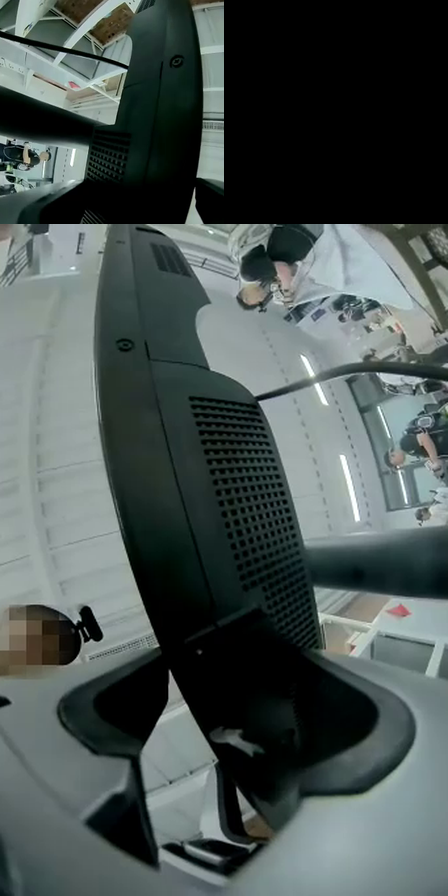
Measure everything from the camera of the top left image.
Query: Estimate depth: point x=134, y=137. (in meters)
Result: 0.09 m
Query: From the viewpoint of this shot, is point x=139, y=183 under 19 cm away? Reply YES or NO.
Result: YES
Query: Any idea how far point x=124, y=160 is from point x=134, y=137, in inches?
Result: 1 in
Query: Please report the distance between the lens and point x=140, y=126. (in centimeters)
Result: 9 cm
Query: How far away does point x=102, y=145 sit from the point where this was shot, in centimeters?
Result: 12 cm
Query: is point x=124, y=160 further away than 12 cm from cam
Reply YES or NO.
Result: NO
